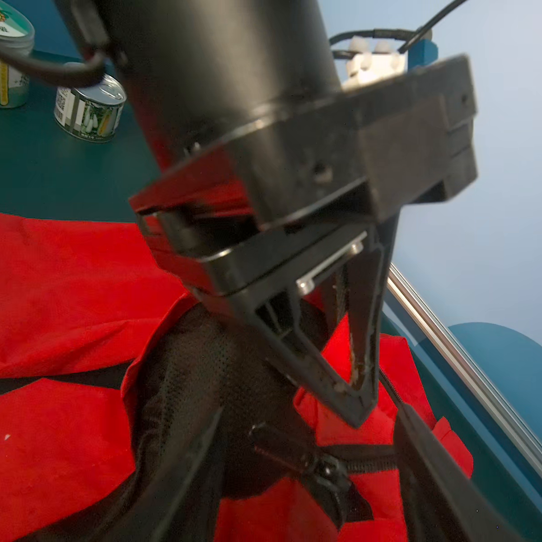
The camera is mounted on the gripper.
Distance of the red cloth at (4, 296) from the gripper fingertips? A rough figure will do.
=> Looks like 30 centimeters.
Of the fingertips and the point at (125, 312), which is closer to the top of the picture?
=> The point at (125, 312) is closer to the top edge than the fingertips.
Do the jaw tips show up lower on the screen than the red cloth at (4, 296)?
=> Yes.
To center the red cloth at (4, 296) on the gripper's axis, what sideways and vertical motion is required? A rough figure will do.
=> Shift 25 centimeters left and 6 centimeters down.
